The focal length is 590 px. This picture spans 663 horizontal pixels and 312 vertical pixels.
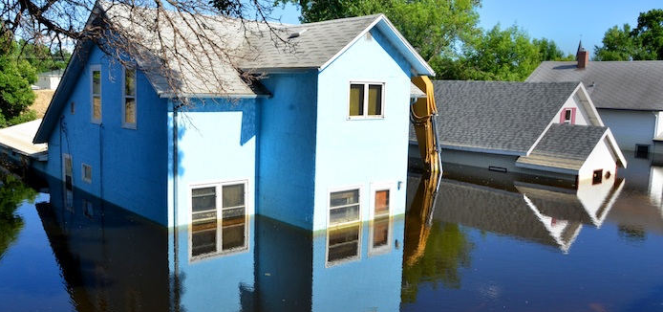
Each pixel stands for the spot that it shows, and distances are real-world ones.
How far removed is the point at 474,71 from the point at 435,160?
18995mm

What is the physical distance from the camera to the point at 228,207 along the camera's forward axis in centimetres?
1571

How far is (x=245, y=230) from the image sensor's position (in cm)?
1511

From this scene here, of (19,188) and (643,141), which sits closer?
(19,188)

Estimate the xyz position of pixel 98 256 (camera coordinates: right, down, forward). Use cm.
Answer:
(-499, 216, 1256)

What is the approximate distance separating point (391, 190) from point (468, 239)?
2529 millimetres

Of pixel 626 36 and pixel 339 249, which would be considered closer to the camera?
pixel 339 249

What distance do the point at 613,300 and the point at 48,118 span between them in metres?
17.9

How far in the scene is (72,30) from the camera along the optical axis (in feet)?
33.0

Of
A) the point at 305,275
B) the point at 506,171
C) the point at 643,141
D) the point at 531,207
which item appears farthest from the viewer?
the point at 643,141

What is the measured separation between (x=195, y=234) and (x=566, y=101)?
20966 mm

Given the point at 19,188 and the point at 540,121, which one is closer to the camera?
the point at 19,188

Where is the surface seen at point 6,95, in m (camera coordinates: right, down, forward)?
(-18.91, -3.53, 33.88)

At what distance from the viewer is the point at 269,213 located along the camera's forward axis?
1598 cm

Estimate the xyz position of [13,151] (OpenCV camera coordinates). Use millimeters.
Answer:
(-13847, -187, 25420)

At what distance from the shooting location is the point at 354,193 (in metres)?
15.9

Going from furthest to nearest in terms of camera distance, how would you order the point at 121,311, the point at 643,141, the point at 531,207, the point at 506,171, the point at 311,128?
1. the point at 643,141
2. the point at 506,171
3. the point at 531,207
4. the point at 311,128
5. the point at 121,311

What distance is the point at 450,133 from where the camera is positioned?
29.7 m

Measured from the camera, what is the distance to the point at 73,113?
759 inches

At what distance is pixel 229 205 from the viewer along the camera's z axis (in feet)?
51.6

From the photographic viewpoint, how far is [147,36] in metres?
16.1

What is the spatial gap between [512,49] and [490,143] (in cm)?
1762

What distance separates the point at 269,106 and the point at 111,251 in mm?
5474
